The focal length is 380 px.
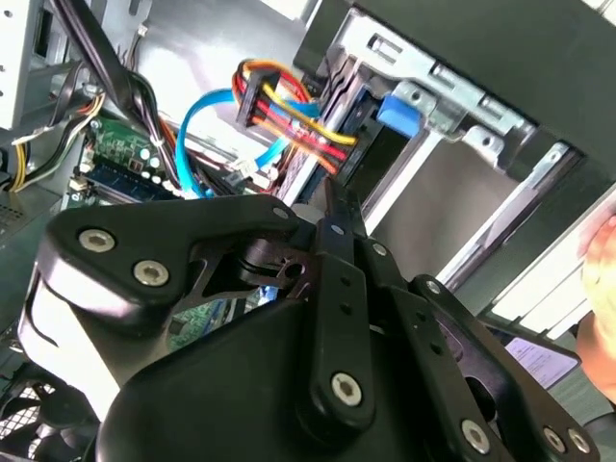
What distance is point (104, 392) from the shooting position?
0.217 feet

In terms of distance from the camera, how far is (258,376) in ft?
0.22

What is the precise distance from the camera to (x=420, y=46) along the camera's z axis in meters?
0.13

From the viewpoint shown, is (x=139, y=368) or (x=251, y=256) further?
(x=251, y=256)

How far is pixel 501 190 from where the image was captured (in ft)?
0.61

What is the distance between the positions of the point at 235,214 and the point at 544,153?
0.12 metres

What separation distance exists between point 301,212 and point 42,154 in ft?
0.95

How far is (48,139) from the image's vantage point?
0.31m

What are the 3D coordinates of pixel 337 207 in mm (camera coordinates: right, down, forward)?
(11, -8, 138)

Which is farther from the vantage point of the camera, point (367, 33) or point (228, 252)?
point (367, 33)

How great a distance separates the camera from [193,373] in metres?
0.06

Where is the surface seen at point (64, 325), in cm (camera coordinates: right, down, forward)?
(-4.5, 1.8, 7.0)

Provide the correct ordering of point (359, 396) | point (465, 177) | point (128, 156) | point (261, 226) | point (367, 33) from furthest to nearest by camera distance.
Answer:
point (128, 156) → point (465, 177) → point (367, 33) → point (261, 226) → point (359, 396)

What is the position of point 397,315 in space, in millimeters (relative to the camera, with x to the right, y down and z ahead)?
(22, 21, 93)

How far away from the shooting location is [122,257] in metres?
0.07

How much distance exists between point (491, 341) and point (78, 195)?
13.29 inches

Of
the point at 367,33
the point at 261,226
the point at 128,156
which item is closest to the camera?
the point at 261,226

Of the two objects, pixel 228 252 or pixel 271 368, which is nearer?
pixel 271 368

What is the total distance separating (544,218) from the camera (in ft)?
0.50

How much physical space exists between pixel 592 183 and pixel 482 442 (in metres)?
0.12

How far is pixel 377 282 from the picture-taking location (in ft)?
0.35

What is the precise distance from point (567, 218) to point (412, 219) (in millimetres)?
127

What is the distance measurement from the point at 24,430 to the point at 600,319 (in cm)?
53.6
